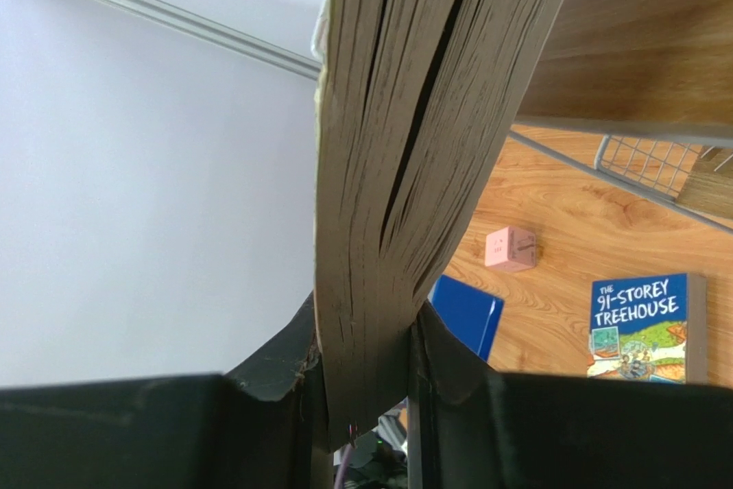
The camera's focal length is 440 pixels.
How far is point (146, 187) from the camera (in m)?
0.85
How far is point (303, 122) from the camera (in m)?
0.92
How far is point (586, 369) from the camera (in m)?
0.59
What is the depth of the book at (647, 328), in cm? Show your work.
Actual span ≈ 12.9 cm
Endpoints: (590, 328), (705, 328)
Span in pixels = 705 − 590 = 115 px
Depth = focal length × actual span / span in pixels = 440 × 12.9 / 115 = 49.4 cm
